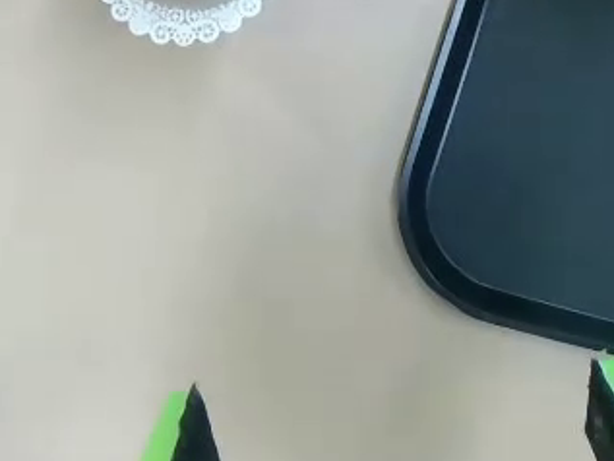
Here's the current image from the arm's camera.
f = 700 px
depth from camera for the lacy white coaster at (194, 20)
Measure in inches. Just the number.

12.4

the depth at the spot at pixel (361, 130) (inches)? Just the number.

12.5

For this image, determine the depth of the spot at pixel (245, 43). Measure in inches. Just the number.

12.4

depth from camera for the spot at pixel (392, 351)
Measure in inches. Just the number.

13.2

